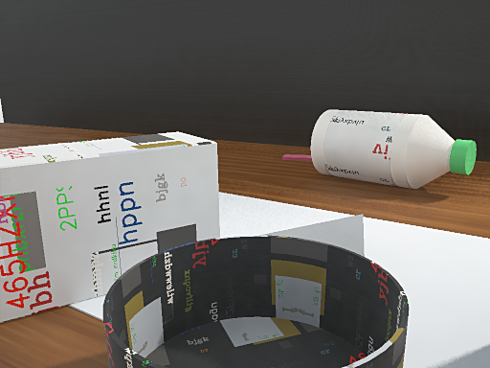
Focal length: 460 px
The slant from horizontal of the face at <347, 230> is 16 deg.
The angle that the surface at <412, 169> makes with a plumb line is 15 deg.
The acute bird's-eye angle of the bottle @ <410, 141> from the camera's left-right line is 42 deg.
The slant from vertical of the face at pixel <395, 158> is 3 deg.
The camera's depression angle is 14 deg.
